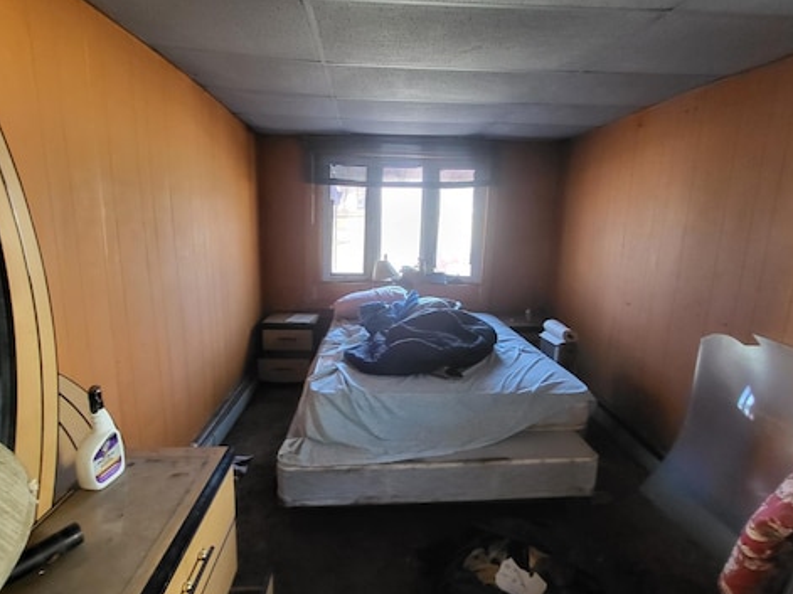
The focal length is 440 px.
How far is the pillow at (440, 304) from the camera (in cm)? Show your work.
Edges: (417, 303), (461, 303)
True size ≈ 31.2 cm
Size in the image = 461 - 417 = 44 px
Depth = focal length * true size / size in the image = 440 * 31.2 / 44 = 312.0 cm
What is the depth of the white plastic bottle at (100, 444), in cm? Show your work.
Edges: (99, 385), (88, 490)
True size ≈ 25.9 cm
Size in the image = sqrt((99 - 88)^2 + (490 - 385)^2) = 106 px
Depth = focal length * true size / size in the image = 440 * 25.9 / 106 = 107.5 cm
